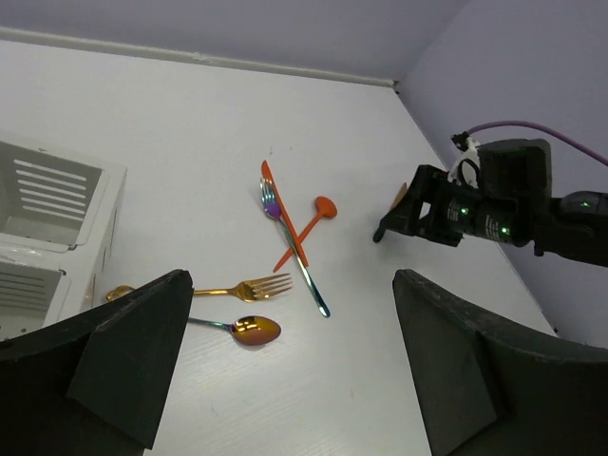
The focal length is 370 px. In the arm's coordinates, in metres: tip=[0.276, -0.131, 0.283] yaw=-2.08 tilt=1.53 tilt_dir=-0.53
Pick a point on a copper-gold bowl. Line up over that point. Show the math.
Copper-gold bowl: pixel (245, 330)
Going straight down, the gripper lands at: (167, 406)
Offset right in the image ~ 0.064 m
Offset up in the image ~ 0.082 m
Image right, in the arm's axes = (cos(yaw), sin(yaw)) = (cos(-2.08), sin(-2.08)) = (-0.487, -0.873)
Image up, in the arm's axes = (-sin(yaw), cos(yaw)) = (0.873, -0.487)
Move = offset right * image right + offset up * image up = 0.064 * (-0.487, -0.873) + 0.082 * (0.873, -0.487) = (0.040, -0.096) m
Goal = tip + move = (0.276, -0.131) + (0.040, -0.096) = (0.316, -0.227) m
Length of the move = sqrt(0.040**2 + (-0.096)**2) = 0.104 m
Lined up to begin with (within 0.02 m)? 0.104 >= 0.02, so no
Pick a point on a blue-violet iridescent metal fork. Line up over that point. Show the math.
Blue-violet iridescent metal fork: pixel (296, 255)
Going straight down, the gripper lands at: (167, 406)
Offset right in the image ~ 0.129 m
Offset up in the image ~ 0.202 m
Image right, in the arm's axes = (cos(yaw), sin(yaw)) = (cos(-2.08), sin(-2.08)) = (-0.487, -0.873)
Image up, in the arm's axes = (-sin(yaw), cos(yaw)) = (0.873, -0.487)
Move = offset right * image right + offset up * image up = 0.129 * (-0.487, -0.873) + 0.202 * (0.873, -0.487) = (0.114, -0.211) m
Goal = tip + move = (0.276, -0.131) + (0.114, -0.211) = (0.390, -0.342) m
Length of the move = sqrt(0.114**2 + (-0.211)**2) = 0.240 m
Lined up to begin with (within 0.02 m)? 0.240 >= 0.02, so no
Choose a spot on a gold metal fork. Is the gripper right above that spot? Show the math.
Gold metal fork: pixel (242, 288)
Going straight down, the gripper lands at: (167, 406)
Offset right in the image ~ 0.058 m
Offset up in the image ~ 0.136 m
Image right, in the arm's axes = (cos(yaw), sin(yaw)) = (cos(-2.08), sin(-2.08)) = (-0.487, -0.873)
Image up, in the arm's axes = (-sin(yaw), cos(yaw)) = (0.873, -0.487)
Move = offset right * image right + offset up * image up = 0.058 * (-0.487, -0.873) + 0.136 * (0.873, -0.487) = (0.090, -0.117) m
Goal = tip + move = (0.276, -0.131) + (0.090, -0.117) = (0.366, -0.248) m
Length of the move = sqrt(0.090**2 + (-0.117)**2) = 0.148 m
Lined up (within 0.02 m)? 0.148 >= 0.02, so no
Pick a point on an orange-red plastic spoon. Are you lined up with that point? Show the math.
Orange-red plastic spoon: pixel (309, 223)
Going straight down, the gripper lands at: (167, 406)
Offset right in the image ~ 0.147 m
Offset up in the image ~ 0.261 m
Image right, in the arm's axes = (cos(yaw), sin(yaw)) = (cos(-2.08), sin(-2.08)) = (-0.487, -0.873)
Image up, in the arm's axes = (-sin(yaw), cos(yaw)) = (0.873, -0.487)
Move = offset right * image right + offset up * image up = 0.147 * (-0.487, -0.873) + 0.261 * (0.873, -0.487) = (0.156, -0.255) m
Goal = tip + move = (0.276, -0.131) + (0.156, -0.255) = (0.432, -0.386) m
Length of the move = sqrt(0.156**2 + (-0.255)**2) = 0.299 m
Lined up (within 0.02 m)? 0.299 >= 0.02, so no
